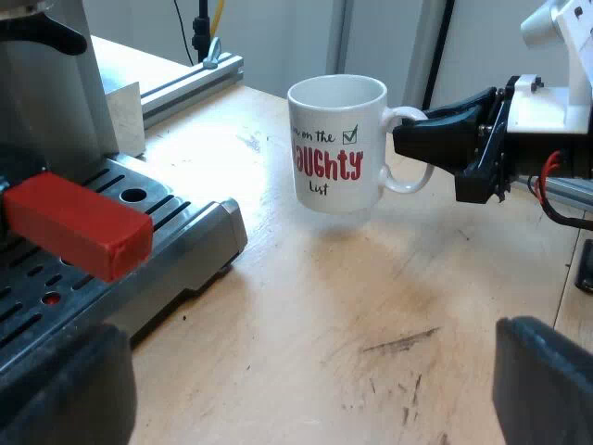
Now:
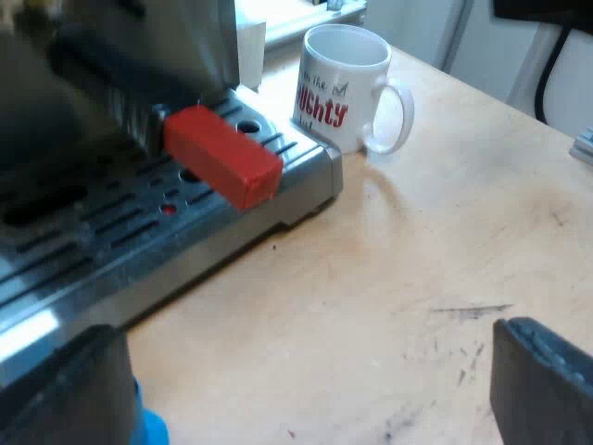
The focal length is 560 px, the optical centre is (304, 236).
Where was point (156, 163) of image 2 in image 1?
[30, 251]
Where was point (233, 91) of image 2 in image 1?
[113, 161]
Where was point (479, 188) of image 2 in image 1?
[384, 218]
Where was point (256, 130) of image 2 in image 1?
[143, 197]
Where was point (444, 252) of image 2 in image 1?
[362, 288]
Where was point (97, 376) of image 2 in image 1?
on the gripper
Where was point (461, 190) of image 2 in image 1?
[367, 222]
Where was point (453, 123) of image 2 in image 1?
hidden
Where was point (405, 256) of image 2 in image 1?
[324, 299]
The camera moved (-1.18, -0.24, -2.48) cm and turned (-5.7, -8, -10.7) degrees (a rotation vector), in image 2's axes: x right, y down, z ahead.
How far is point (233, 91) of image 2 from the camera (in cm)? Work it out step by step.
Same point in image 1: (113, 161)
Lens distortion: small
Corrected for the turn = (113, 161) rotated by (5.7, 8, 10.7) degrees = (215, 80)
Disparity in x = 215 − 233 = -18 px
Pixels from centre = 215 − 304 = -89 px
Depth = (focal length × move right − pixels from centre × move ahead) ÷ disparity = (560 × (-1.18) − (-89) × (-2.48)) ÷ (-18) = (-660.8 − 220.72) ÷ (-18) = -881.52 ÷ (-18) = 49.0 cm
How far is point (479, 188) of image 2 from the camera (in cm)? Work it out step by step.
Same point in image 1: (384, 218)
Lens distortion: small
Corrected for the turn = (384, 218) rotated by (5.7, 8, 10.7) degrees = (474, 184)
Disparity in x = 474 − 479 = -5 px, too small to triangulate
Estimated depth ≈ 54.3 cm
